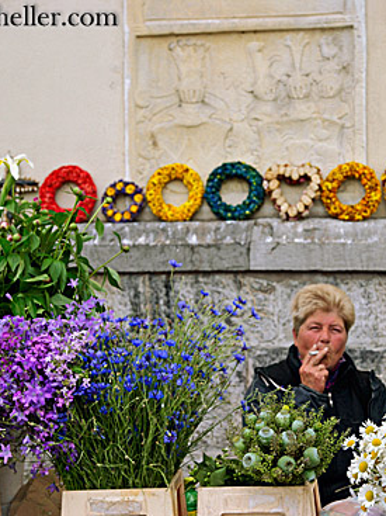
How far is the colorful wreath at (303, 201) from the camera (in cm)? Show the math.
Edges: (263, 180), (322, 180)
True span ≈ 29.6 cm
Span in pixels = 322 - 263 = 59 px
Focal length ≈ 730 px
Depth = focal length * true span / span in pixels = 730 * 29.6 / 59 = 366.2 cm
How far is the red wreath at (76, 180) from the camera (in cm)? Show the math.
Edges: (38, 193), (97, 193)
True span ≈ 30.0 cm
Span in pixels = 97 - 38 = 59 px
Depth = focal length * true span / span in pixels = 730 * 30.0 / 59 = 371.2 cm
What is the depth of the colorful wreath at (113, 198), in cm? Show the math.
Edges: (101, 200), (145, 200)
True span ≈ 22.5 cm
Span in pixels = 145 - 101 = 44 px
Depth = focal length * true span / span in pixels = 730 * 22.5 / 44 = 373.3 cm
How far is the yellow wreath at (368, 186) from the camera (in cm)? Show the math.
Edges: (320, 191), (381, 191)
True span ≈ 30.6 cm
Span in pixels = 381 - 320 = 61 px
Depth = focal length * true span / span in pixels = 730 * 30.6 / 61 = 366.2 cm
